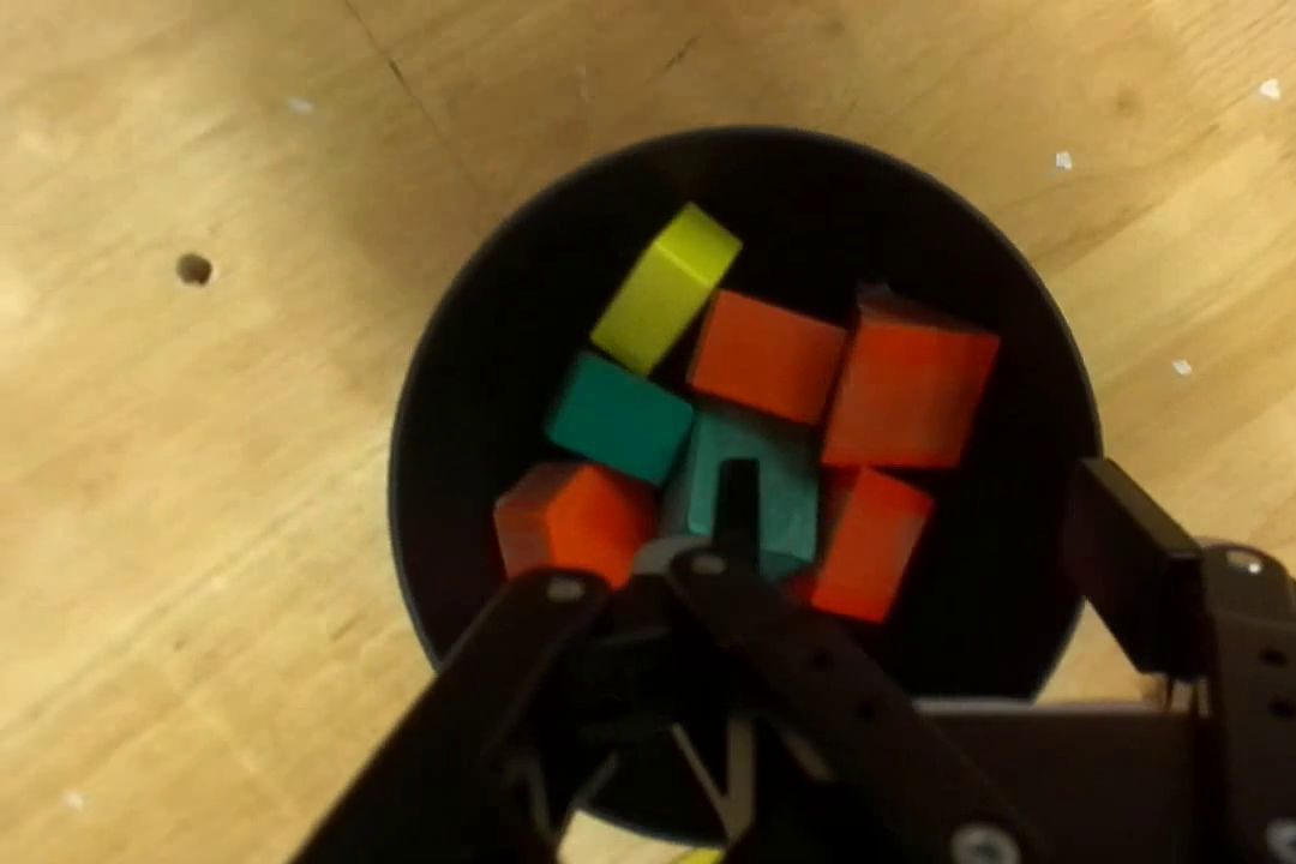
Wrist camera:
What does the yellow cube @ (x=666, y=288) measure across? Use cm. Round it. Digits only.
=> 2
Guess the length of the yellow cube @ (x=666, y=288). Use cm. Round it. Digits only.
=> 4
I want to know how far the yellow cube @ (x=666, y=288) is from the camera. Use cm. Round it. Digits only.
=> 22
